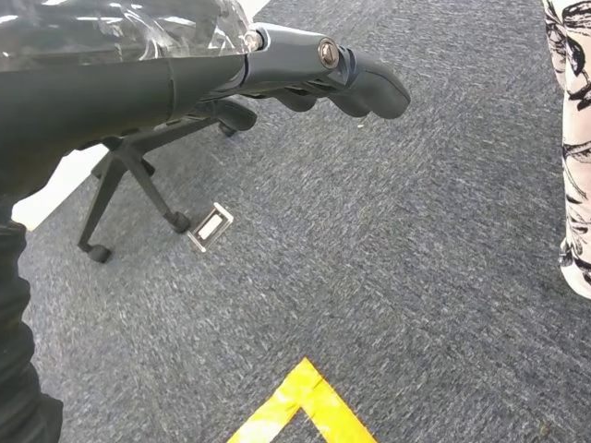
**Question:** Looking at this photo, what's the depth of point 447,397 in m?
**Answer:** 0.404 m from the camera.

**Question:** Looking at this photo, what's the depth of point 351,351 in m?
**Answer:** 0.477 m from the camera.

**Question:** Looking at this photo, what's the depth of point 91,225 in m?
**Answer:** 0.841 m from the camera.

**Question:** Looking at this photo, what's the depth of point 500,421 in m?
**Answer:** 0.373 m from the camera.

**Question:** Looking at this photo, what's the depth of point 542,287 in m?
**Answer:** 0.407 m from the camera.

